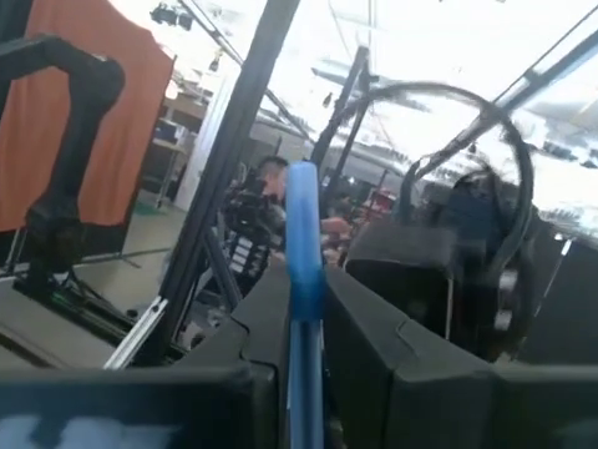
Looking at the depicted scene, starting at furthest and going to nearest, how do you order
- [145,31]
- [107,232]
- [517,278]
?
[107,232] > [145,31] > [517,278]

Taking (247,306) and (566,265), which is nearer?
(247,306)

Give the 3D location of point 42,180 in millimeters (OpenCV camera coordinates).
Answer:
(-1440, -249, 2162)

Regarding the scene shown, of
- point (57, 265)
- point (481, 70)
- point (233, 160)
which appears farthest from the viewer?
point (481, 70)

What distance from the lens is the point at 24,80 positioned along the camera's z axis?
185.1cm

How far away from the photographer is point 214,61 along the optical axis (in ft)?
12.795

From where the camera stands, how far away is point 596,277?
4448mm

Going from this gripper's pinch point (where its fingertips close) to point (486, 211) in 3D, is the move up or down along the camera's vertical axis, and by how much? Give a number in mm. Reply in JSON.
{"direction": "up", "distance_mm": 26}

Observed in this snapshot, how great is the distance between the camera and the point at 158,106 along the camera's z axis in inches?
115.49

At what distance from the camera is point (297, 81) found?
410.1 centimetres

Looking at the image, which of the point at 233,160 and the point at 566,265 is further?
the point at 566,265

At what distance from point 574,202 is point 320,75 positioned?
117.82 inches

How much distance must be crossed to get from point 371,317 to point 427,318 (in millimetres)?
128

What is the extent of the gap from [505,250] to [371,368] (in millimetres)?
188

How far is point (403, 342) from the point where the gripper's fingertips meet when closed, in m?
0.045

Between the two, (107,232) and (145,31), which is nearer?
(145,31)

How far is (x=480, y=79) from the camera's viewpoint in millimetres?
3525

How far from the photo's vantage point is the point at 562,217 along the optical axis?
4.477m

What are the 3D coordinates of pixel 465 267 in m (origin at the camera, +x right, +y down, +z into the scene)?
(0.078, 0.020, 0.197)

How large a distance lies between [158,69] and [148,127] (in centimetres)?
42.4

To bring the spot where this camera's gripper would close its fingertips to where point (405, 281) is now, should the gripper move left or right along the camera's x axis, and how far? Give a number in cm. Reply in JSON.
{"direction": "right", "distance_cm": 4.7}

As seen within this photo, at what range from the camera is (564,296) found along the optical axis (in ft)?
14.875

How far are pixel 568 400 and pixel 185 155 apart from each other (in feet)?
13.321

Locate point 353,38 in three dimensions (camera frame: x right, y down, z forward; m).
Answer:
(0.513, -1.788, 3.914)

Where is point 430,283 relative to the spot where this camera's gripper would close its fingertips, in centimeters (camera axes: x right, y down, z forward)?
(5.7, 0.9, 7.9)

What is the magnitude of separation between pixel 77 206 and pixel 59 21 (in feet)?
5.822

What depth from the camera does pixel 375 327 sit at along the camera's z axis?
7.2 centimetres
